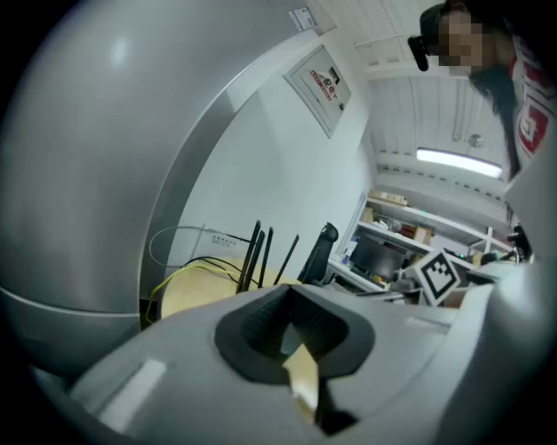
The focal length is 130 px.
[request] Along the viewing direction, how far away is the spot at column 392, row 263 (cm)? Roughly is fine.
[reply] Around 123 cm.
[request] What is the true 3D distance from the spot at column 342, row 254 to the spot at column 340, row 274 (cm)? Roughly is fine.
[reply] I get 28 cm.
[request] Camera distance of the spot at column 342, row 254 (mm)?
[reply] The depth is 1610 mm.
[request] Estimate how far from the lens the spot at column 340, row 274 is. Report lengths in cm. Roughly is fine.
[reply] About 144 cm.
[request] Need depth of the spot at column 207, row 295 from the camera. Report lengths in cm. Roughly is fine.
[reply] I'd estimate 27 cm.
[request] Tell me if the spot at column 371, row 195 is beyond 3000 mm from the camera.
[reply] No
